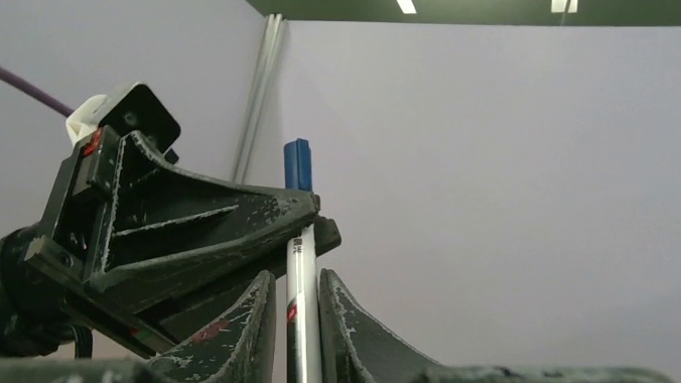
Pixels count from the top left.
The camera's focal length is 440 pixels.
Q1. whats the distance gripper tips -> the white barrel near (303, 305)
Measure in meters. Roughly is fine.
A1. Something like 0.02 meters.

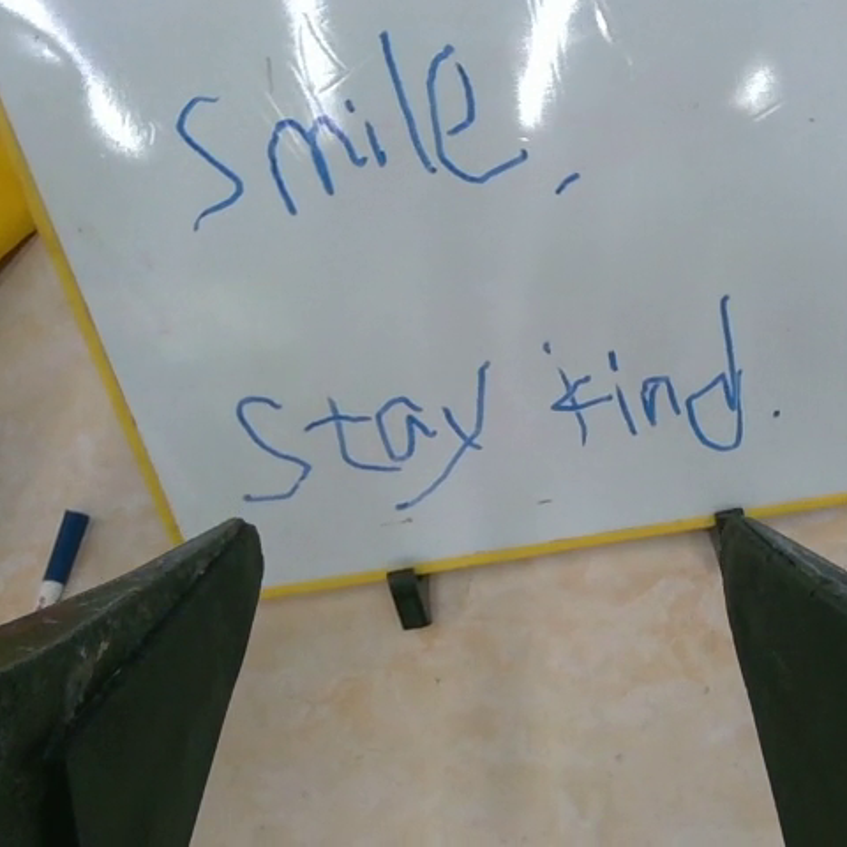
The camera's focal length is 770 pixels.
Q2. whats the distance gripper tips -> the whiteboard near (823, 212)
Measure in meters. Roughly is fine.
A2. Something like 0.22 meters.

